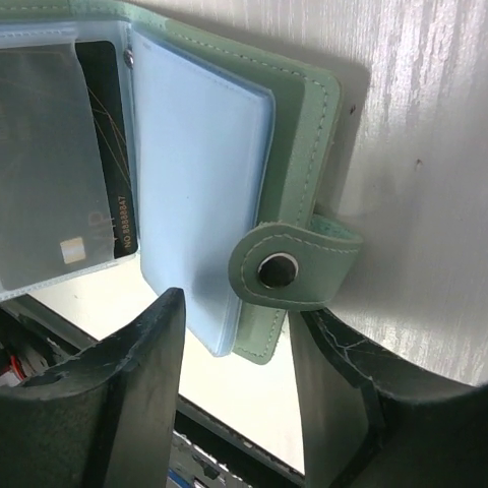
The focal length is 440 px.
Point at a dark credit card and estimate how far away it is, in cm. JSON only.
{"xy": [98, 53], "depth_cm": 13.7}
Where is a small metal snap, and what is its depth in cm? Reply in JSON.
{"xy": [277, 269], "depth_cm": 10.7}
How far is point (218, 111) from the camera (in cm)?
11.5
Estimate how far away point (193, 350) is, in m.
0.22
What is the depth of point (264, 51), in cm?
11.3
